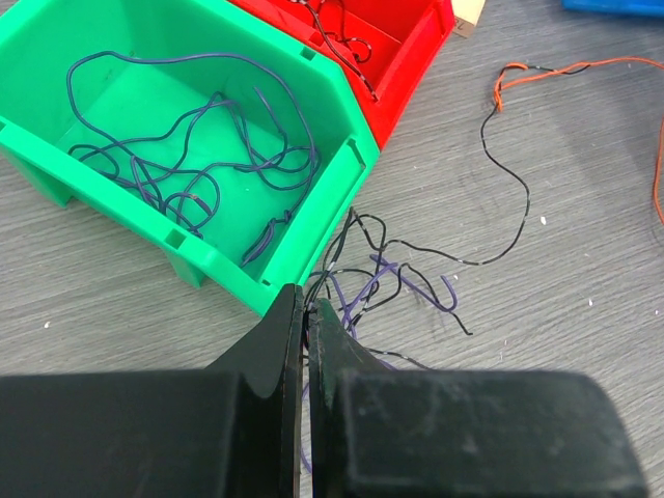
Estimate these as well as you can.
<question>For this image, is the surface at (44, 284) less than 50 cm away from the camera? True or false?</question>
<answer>true</answer>
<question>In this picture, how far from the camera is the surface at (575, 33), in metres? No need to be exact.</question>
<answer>0.37 m</answer>
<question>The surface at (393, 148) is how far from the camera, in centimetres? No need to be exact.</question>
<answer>31 cm</answer>
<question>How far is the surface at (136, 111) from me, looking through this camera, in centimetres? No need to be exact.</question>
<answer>28 cm</answer>
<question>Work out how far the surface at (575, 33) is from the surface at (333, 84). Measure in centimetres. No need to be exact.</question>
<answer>27 cm</answer>
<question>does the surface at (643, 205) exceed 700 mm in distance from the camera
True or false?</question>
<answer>false</answer>
